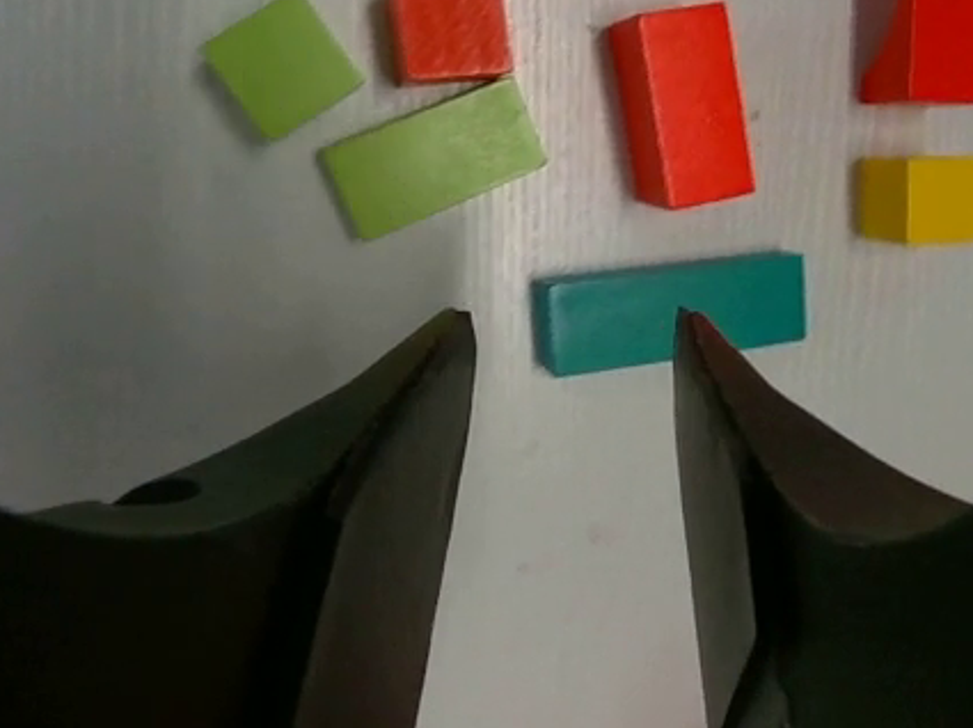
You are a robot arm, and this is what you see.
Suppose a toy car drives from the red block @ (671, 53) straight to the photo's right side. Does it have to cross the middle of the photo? no
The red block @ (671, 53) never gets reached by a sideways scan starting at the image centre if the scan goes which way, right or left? left
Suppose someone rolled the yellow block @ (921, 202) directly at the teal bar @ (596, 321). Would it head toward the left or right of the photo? left
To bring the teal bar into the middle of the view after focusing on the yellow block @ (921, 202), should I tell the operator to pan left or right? left
